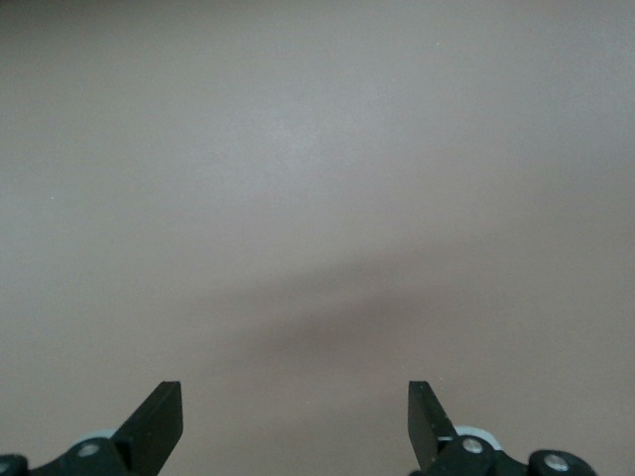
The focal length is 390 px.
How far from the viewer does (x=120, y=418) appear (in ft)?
1.884

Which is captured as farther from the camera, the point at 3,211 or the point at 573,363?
the point at 573,363

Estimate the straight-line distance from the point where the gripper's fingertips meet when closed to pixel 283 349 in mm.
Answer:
417

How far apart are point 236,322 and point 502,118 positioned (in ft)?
1.564

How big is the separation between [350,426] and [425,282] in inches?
9.83

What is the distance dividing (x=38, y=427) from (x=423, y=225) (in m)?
0.646

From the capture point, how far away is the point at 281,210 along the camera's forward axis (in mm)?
542

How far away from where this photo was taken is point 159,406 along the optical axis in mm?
130

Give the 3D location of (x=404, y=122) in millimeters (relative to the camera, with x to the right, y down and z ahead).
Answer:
(116, -166, 531)

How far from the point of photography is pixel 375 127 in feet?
1.743

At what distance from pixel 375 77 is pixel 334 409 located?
19.07 inches

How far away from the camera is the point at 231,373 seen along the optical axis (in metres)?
0.570

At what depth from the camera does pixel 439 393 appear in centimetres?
58.2

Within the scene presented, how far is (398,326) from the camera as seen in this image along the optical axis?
568mm

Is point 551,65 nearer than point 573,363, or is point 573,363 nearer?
point 551,65

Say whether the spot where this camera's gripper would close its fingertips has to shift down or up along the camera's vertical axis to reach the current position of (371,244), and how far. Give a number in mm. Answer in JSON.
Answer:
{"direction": "up", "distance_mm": 59}

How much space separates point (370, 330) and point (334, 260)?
11.8cm

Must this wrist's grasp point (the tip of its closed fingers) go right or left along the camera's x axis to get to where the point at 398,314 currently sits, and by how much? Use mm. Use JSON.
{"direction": "right", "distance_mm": 125}

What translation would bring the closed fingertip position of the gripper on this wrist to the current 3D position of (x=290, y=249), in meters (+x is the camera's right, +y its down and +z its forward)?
(-0.033, -0.052, 0.385)

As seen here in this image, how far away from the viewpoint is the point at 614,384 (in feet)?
1.929

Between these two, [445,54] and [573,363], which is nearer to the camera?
[445,54]

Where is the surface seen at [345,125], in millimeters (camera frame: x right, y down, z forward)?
(35, -161, 530)

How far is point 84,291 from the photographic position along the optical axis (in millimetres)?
549

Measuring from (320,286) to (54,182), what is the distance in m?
0.399

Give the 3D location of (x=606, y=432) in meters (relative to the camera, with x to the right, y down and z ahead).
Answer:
(0.448, 0.298, 0.598)
